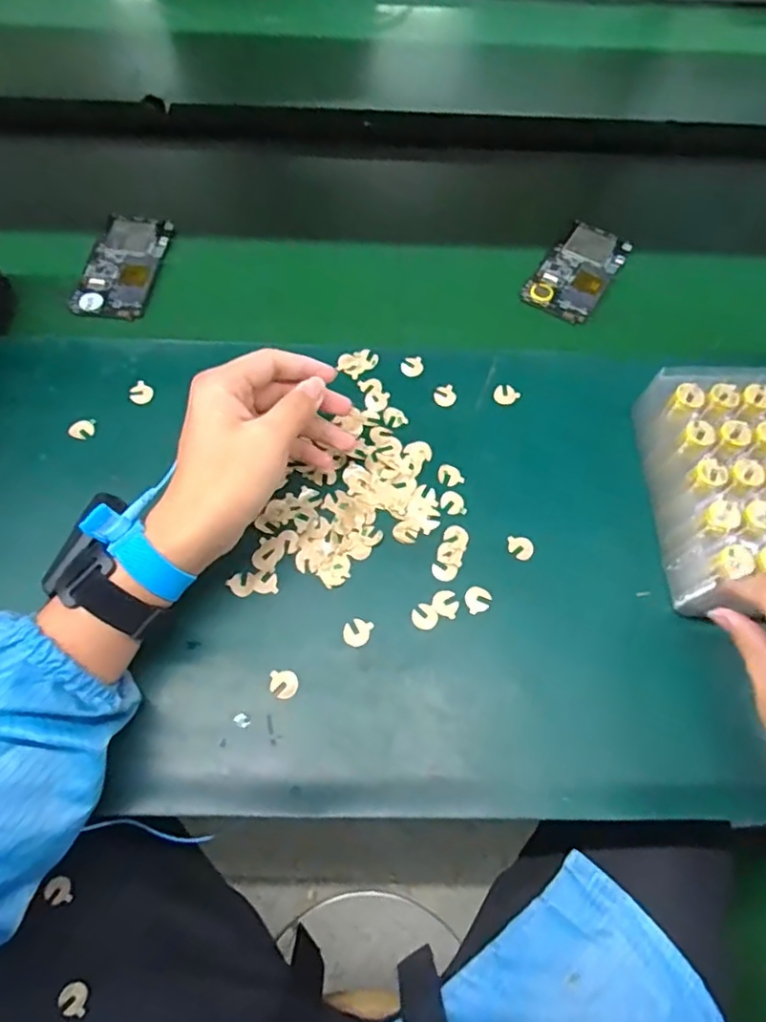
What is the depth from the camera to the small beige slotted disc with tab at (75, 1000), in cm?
40.8
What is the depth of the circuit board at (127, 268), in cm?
54.4
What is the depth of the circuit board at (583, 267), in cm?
56.2
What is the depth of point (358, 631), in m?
0.401
